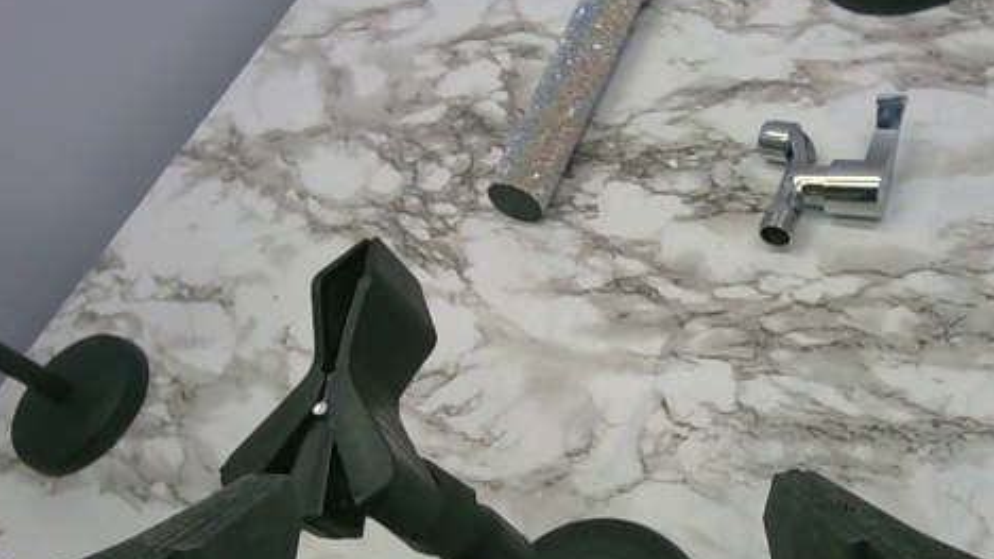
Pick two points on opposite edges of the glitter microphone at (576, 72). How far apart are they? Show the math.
Actual size ~ 4.0 cm
Edges: (550, 61), (604, 85)
Size in the image = sqrt((604 - 550)**2 + (85 - 61)**2) = 59 px
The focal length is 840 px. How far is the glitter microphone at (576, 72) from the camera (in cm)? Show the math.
Distance = focal length * actual size / size in the image = 840 * 4.0 / 59 = 56.9 cm
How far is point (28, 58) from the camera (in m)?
0.654
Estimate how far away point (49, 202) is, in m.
0.690
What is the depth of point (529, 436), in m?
0.455
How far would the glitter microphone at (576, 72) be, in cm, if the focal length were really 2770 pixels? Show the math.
Distance = focal length * actual size / size in the image = 2770 * 4.0 / 59 = 187.8 cm
